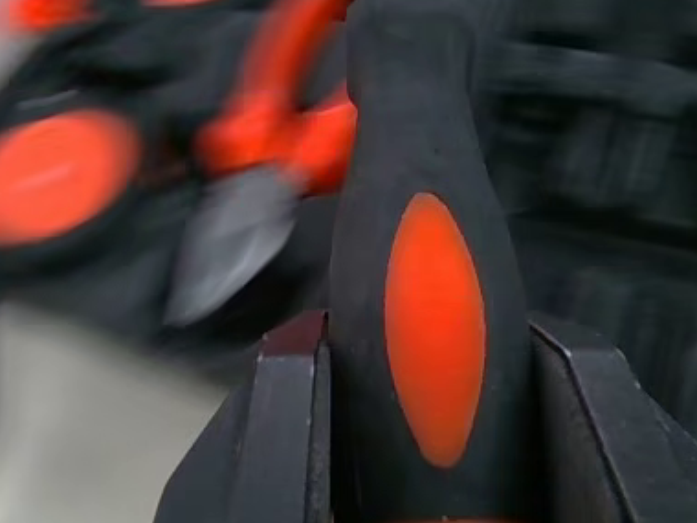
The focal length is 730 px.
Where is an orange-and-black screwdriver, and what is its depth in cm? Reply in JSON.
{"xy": [428, 323], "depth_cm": 7.5}
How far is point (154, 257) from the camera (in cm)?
19.4
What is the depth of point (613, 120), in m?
0.20
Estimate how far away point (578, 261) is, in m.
0.18
